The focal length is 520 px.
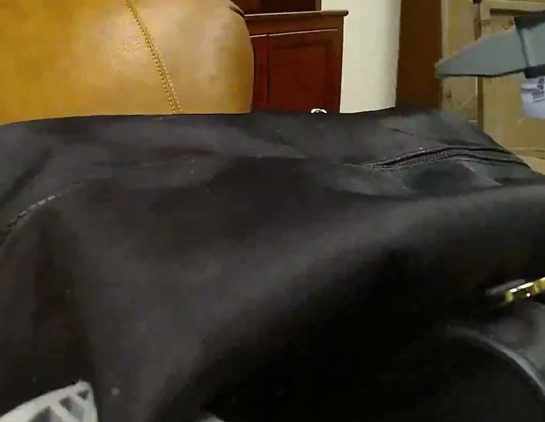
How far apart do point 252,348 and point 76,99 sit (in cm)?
52.3

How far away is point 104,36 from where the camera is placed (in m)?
0.609

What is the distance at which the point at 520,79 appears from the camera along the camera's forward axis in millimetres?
892

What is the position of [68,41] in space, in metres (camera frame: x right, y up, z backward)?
(-0.229, 0.205, -0.571)

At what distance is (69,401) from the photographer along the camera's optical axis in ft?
0.327

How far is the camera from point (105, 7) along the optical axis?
63.1cm

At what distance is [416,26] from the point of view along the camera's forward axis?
10.822 feet

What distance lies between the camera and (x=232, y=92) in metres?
0.766

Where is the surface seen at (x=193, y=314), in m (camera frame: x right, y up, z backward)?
(-0.015, -0.021, -0.105)

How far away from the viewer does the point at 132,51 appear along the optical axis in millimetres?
629

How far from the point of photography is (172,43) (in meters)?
0.682

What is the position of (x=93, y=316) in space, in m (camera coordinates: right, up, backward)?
(-0.040, -0.025, -0.113)

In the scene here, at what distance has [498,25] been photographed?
2.896 ft
